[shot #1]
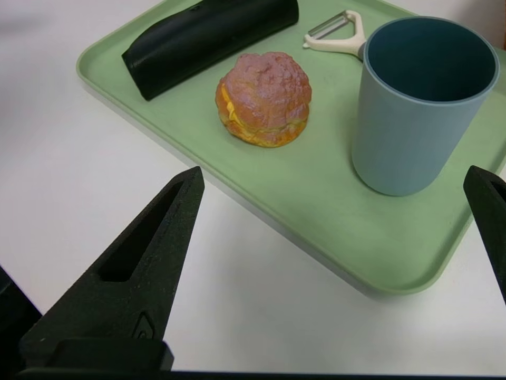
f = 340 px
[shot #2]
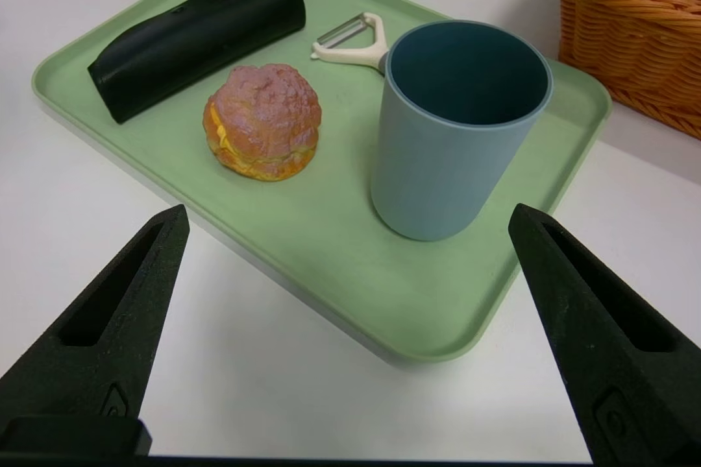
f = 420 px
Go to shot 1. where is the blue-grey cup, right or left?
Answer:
right
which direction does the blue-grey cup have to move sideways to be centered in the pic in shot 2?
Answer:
left
